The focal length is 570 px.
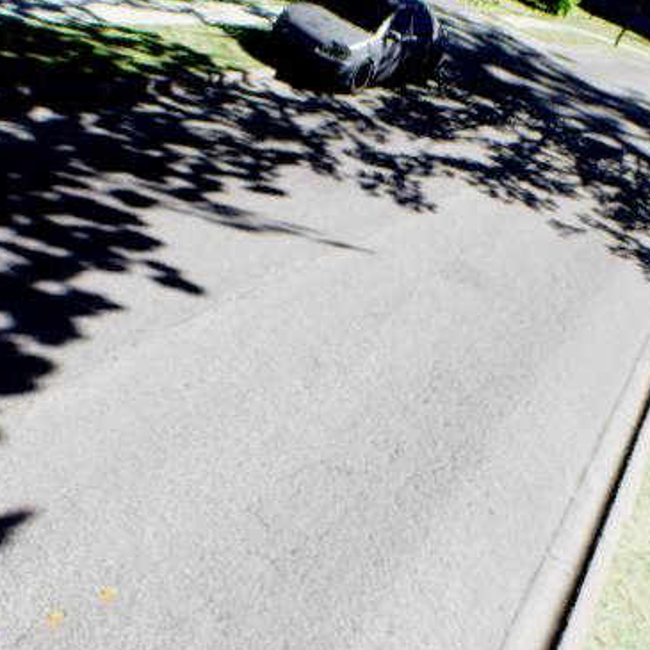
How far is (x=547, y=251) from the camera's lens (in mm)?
9612

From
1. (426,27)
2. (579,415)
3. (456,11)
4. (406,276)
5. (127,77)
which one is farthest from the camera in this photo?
(456,11)

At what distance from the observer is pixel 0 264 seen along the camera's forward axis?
581 centimetres

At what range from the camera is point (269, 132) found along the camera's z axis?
1005cm

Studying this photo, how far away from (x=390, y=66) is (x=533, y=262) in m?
6.35

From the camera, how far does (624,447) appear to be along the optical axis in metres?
6.12

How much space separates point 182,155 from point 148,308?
345 cm

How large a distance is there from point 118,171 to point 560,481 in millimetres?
6404

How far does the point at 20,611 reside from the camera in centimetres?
338

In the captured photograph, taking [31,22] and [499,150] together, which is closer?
[31,22]

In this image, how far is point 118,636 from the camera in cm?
338

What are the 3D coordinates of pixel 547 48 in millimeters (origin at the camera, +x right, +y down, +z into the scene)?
(9460, -11312, 25223)

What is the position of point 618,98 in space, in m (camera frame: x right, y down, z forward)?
(11.14, -8.33, 22.09)

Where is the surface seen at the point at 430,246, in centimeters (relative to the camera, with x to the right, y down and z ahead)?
(158, -109, 855)

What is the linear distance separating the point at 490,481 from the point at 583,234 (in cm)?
717

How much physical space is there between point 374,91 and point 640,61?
26.4 m

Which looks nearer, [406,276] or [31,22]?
[406,276]

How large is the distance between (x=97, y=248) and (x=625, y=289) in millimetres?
8026

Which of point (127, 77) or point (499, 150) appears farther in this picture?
point (499, 150)

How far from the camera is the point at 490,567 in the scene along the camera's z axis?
441 centimetres

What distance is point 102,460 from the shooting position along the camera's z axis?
4358 mm

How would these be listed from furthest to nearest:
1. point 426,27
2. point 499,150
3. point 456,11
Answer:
1. point 456,11
2. point 426,27
3. point 499,150

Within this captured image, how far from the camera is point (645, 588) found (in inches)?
176
